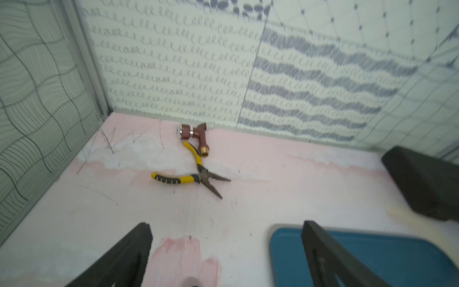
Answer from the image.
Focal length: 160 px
> fingertips to the brown hose nozzle at (196, 135), forward component along the gripper's axis only?
[a] 140.6 centimeters
[b] 66.2 centimeters
[c] 31.1 centimeters
c
> The gripper must shift which way to line up with the brown hose nozzle at (196, 135), left or right?
[a] left
[b] right
a
